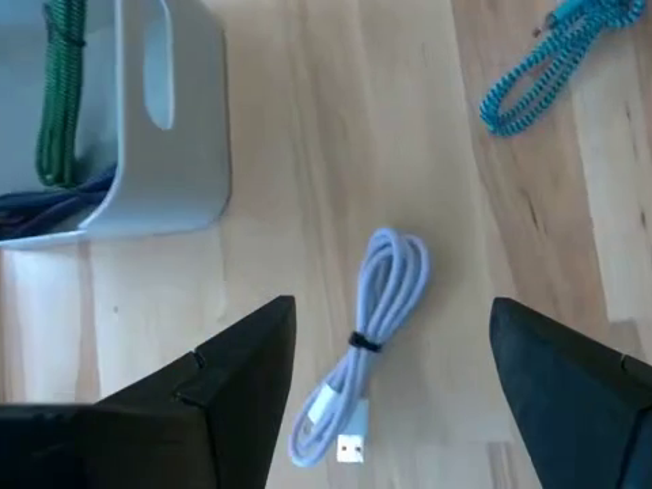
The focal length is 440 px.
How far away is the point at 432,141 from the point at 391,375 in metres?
0.110

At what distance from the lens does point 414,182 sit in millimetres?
204

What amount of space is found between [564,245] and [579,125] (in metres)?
0.052

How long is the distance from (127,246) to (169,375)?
21.3 centimetres

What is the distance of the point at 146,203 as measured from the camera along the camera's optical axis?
0.180 meters

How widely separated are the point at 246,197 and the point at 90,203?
0.299ft

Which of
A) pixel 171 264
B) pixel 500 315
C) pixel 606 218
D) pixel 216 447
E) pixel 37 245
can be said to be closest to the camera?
pixel 216 447

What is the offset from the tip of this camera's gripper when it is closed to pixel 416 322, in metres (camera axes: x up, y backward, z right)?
(-0.016, -0.092, 0.023)

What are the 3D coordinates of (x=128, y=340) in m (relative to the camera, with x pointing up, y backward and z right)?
(-0.054, -0.257, -0.112)

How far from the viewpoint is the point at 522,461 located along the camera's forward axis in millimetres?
181

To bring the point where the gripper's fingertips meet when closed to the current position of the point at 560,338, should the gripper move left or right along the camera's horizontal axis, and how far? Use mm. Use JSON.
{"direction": "right", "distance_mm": 25}

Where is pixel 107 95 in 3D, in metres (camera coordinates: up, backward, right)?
(0.087, -0.268, -0.127)

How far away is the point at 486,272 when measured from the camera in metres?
0.190

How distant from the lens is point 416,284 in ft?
0.635

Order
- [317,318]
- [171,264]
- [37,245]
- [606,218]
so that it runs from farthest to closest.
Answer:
[37,245] > [171,264] > [317,318] > [606,218]

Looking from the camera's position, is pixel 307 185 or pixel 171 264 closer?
pixel 307 185

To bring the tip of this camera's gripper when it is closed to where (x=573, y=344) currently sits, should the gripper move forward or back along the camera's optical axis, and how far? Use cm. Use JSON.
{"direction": "back", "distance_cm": 3.2}

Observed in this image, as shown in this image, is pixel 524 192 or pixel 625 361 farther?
pixel 524 192

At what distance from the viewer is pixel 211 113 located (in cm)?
22.3

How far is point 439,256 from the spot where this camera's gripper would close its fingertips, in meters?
0.097

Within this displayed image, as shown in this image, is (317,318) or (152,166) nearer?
(152,166)

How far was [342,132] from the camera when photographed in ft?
0.715

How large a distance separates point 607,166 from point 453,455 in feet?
0.466

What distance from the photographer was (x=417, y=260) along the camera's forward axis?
19.5cm

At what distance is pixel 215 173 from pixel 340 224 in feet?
0.220

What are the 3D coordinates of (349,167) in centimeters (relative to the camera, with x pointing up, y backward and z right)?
(3.7, -21.6, 1.2)

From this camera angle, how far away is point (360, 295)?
0.199m
